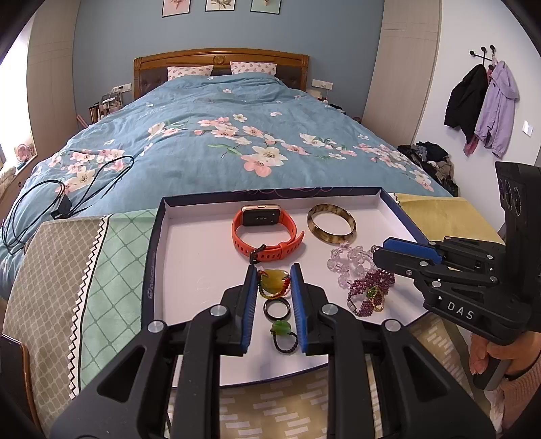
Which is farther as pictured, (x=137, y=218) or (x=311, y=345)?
(x=137, y=218)

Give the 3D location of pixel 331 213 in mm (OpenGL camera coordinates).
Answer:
(76, 5, -264)

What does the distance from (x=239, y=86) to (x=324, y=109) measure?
72.9cm

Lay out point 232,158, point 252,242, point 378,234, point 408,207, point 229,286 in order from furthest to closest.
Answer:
point 232,158, point 408,207, point 378,234, point 252,242, point 229,286

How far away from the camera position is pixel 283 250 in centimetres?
19.2

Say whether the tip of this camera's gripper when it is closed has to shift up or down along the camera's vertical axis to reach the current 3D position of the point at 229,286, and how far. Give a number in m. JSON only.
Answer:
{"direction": "down", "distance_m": 0.025}

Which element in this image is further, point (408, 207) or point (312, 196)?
point (408, 207)

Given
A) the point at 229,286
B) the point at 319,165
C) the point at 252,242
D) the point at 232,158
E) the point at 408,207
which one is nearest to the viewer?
the point at 229,286

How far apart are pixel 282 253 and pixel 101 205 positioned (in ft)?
1.256

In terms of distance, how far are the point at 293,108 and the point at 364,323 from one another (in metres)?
1.212

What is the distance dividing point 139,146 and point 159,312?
65.1cm

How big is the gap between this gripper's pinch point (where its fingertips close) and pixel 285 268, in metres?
0.065

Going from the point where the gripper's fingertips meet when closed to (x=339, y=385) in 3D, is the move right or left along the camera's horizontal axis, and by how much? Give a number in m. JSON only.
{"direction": "right", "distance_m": 0.019}

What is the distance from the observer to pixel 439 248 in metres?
0.143

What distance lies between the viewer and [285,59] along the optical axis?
1630 millimetres

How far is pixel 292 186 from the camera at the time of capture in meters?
0.439

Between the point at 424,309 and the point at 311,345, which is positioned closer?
the point at 311,345

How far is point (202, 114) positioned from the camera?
0.671 meters

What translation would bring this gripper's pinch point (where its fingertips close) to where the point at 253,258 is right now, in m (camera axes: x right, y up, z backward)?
(-0.018, -0.003, -0.057)

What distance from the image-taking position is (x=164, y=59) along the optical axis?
4.481ft

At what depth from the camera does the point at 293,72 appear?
5.632 ft

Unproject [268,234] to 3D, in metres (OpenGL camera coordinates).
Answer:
(-0.004, -0.018, -0.223)

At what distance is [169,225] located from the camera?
213 mm

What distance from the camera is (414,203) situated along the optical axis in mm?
307

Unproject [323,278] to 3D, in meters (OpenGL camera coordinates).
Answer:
(0.048, -0.058, -0.189)

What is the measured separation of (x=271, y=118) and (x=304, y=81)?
53.44 inches

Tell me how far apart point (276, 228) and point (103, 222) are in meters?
0.218
